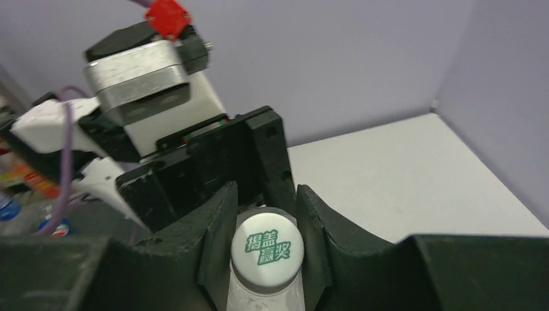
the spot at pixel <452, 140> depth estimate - 81 centimetres.
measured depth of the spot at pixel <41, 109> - 38 centimetres.
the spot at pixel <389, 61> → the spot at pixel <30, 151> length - 77 centimetres.
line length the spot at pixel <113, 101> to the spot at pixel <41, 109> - 36 centimetres.
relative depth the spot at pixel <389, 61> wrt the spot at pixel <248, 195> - 52 centimetres.
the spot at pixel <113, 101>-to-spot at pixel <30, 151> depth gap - 28 centimetres.
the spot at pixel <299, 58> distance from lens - 66 centimetres.
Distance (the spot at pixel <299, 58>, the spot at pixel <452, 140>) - 52 centimetres.
